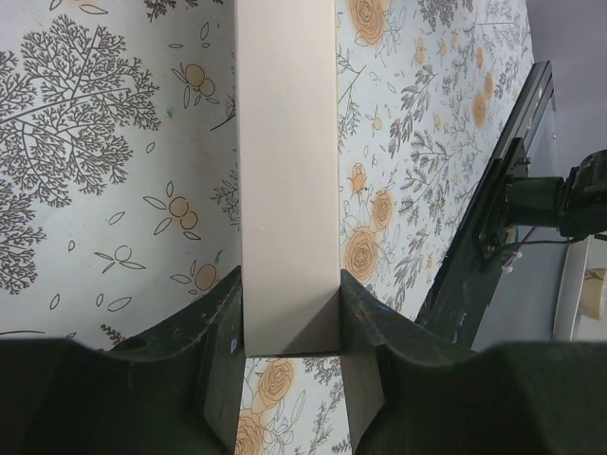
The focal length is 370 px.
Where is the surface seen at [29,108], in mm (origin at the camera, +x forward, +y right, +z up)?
(127, -92, 42)

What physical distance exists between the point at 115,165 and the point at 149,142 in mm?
18

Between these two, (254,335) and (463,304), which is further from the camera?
(463,304)

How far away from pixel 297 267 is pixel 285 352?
2.8cm

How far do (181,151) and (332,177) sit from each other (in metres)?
0.082

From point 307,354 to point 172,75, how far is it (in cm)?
13.0

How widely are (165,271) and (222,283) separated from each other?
0.056 metres

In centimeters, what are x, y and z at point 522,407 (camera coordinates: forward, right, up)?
(3.2, 2.0, -1.5)

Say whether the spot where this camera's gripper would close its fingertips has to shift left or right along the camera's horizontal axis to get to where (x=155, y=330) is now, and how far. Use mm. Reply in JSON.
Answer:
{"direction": "left", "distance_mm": 31}

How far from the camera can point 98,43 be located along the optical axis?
0.461 ft

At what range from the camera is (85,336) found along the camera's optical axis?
14.5 centimetres

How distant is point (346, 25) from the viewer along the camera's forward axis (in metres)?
0.243

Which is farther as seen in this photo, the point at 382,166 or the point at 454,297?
the point at 454,297

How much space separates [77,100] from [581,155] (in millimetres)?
819

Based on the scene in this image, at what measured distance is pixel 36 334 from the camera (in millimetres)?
133

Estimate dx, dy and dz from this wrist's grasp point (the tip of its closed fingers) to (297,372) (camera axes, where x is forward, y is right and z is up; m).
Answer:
(0.082, 0.002, -0.070)

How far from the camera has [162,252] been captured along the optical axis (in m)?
0.165

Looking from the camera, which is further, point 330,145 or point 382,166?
point 382,166

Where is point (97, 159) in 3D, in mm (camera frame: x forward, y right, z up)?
(143, -77, 28)

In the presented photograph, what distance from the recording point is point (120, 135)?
14.9cm

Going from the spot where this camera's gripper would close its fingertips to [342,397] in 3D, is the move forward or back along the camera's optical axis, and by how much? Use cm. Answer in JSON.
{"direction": "forward", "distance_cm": 11.7}

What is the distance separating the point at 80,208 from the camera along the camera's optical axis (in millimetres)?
140

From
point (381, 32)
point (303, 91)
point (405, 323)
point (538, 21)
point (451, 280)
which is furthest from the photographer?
point (538, 21)

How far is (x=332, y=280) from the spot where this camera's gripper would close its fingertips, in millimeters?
32

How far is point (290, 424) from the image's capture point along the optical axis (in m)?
0.230

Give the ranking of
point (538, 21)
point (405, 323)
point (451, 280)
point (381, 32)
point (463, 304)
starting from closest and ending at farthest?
point (405, 323) < point (381, 32) < point (451, 280) < point (463, 304) < point (538, 21)

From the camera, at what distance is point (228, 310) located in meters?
0.098
